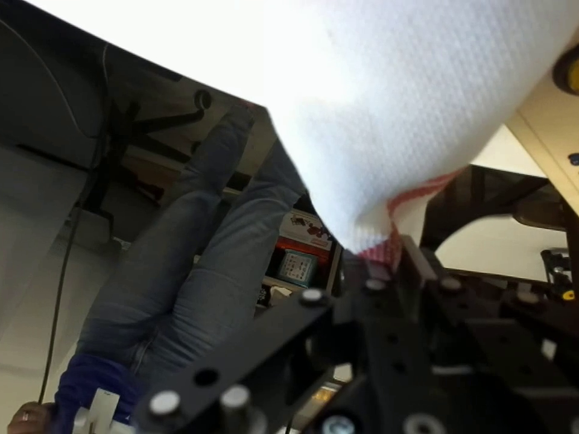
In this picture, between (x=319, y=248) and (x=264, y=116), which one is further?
(x=319, y=248)

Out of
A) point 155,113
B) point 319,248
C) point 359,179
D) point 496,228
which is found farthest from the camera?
point 319,248

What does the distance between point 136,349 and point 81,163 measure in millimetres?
557

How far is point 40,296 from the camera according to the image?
4.713 feet

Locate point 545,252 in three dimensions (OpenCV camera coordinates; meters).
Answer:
(0.634, 0.087, 1.075)

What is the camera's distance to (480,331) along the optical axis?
0.099 meters

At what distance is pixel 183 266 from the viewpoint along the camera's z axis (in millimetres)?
1136

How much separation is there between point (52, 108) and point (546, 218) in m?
1.143

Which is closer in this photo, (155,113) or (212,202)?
(212,202)

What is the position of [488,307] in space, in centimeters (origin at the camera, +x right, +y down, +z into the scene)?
(5.6, 2.5, 12.3)

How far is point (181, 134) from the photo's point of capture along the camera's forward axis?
6.105 ft

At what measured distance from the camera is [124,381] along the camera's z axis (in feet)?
3.149

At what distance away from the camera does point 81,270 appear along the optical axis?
1628 mm

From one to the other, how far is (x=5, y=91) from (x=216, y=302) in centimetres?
68.5

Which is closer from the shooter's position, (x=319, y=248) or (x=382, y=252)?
(x=382, y=252)

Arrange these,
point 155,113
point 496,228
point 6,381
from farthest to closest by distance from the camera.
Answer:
point 155,113 > point 6,381 > point 496,228

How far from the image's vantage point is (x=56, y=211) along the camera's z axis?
4.022 ft

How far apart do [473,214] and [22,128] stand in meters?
1.158

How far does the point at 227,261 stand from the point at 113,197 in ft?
1.321

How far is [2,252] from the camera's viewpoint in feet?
3.795

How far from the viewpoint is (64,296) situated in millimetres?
1564

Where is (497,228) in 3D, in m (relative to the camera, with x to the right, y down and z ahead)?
(0.492, 0.028, 1.028)

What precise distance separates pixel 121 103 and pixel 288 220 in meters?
0.883
